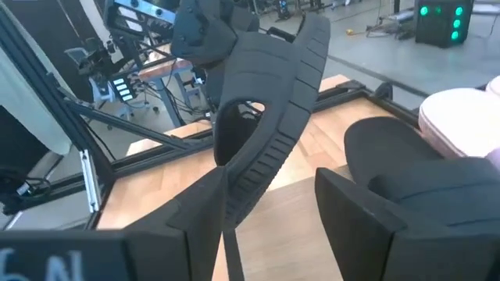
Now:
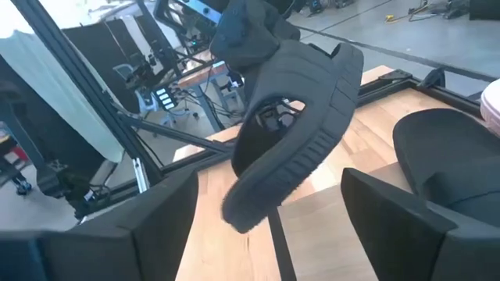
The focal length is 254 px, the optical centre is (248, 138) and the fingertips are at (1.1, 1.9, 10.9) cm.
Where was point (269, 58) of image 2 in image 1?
[230, 53]
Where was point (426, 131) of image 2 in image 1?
[372, 136]
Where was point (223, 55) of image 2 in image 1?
[184, 55]
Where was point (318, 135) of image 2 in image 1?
[277, 136]
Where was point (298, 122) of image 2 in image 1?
[260, 122]
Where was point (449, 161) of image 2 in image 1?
[390, 165]
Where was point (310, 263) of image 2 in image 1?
[259, 260]
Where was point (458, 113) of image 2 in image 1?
[400, 123]
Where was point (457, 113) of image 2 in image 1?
[399, 123]
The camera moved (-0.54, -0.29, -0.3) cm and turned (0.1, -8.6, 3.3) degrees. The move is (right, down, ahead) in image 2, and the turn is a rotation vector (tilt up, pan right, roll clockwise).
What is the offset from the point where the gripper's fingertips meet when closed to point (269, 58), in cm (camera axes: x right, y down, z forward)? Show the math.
Match in image 1: (230, 53)
Lens distortion: small
With the camera's turn undone = (230, 53) rotated by (-0.1, 8.6, -3.3) degrees = (263, 54)
Disparity in x = 263 - 269 = -6 px, too small to triangulate
Depth by eye ≈ 20.4 cm
Right of the camera = (x - centre x) * depth / focal length = (269 - 248) * 20.4 / 254 = 1.7 cm
Down from the camera = (y - centre y) * depth / focal length = (58 - 138) * 20.4 / 254 = -6.4 cm
From the fingertips = (right, down, depth) - fingertips = (1.7, -6.4, 20.4) - (1.1, 1.9, 10.9) = (0.6, -8.3, 9.5) cm
Would the fingertips close on that exact spot? no
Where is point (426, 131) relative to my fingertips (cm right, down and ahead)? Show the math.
Match in image 1: (372, 136)
Lens distortion: small
With the camera's turn undone = (372, 136) rotated by (-0.1, 8.6, -3.3) degrees = (423, 127)
Disparity in y = 127 - 131 = -4 px, too small to triangulate
Depth by eye ≈ 24.2 cm
Right of the camera ≈ 17.2 cm
Down from the camera ≈ -0.7 cm
From the fingertips = (right, down, depth) - fingertips = (17.2, -0.7, 24.2) - (1.1, 1.9, 10.9) = (16.1, -2.6, 13.3) cm
Would the fingertips close on that exact spot? no
